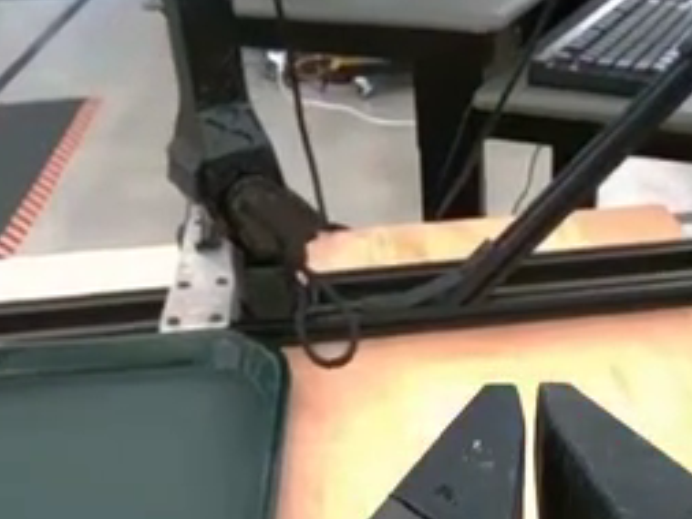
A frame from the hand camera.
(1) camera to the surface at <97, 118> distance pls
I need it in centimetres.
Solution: Roughly 347.5 cm
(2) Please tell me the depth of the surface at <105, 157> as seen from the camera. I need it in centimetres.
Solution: Roughly 313.4 cm
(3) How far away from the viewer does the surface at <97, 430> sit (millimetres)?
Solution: Roughly 595 mm
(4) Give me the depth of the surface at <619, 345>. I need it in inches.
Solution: Roughly 24.4 in
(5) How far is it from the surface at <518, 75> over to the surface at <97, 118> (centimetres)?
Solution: Roughly 280.8 cm
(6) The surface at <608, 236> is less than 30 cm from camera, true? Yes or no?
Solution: No
